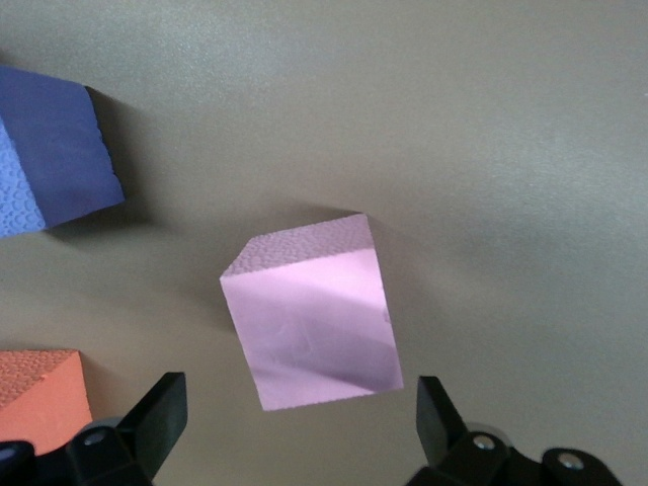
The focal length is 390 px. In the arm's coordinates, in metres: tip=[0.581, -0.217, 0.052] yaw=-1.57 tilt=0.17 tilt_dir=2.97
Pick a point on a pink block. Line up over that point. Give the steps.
Pink block: pixel (302, 288)
Spot straight below the gripper: (302, 395)
Error right in the picture ≈ 0.002 m
Error up in the picture ≈ 0.049 m
Picture right, in the arm's axes = (cos(yaw), sin(yaw)) = (cos(-1.57), sin(-1.57)) = (0.001, -1.000)
Picture up, in the arm's axes = (-sin(yaw), cos(yaw)) = (1.000, 0.001)
Move = error right · picture right + error up · picture up = 0.002 · (0.001, -1.000) + 0.049 · (1.000, 0.001) = (0.049, -0.002) m
Goal = tip + move = (0.581, -0.217) + (0.049, -0.002) = (0.630, -0.219) m
Distance to move = √(0.049² + (-0.002)²) = 0.049 m
Lined up to begin with (within 0.02 m)? 0.049 ≥ 0.02, so no
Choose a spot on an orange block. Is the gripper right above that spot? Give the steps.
Orange block: pixel (44, 399)
Spot straight below the gripper: (302, 395)
Error right in the picture ≈ -0.141 m
Error up in the picture ≈ -0.026 m
Picture right, in the arm's axes = (cos(yaw), sin(yaw)) = (cos(-1.57), sin(-1.57)) = (0.001, -1.000)
Picture up, in the arm's axes = (-sin(yaw), cos(yaw)) = (1.000, 0.001)
Move = error right · picture right + error up · picture up = -0.141 · (0.001, -1.000) + (-0.026) · (1.000, 0.001) = (-0.026, 0.141) m
Goal = tip + move = (0.581, -0.217) + (-0.026, 0.141) = (0.555, -0.076) m
Distance to move = √((-0.026)² + 0.141²) = 0.143 m
Lined up (within 0.02 m)? 0.143 ≥ 0.02, so no
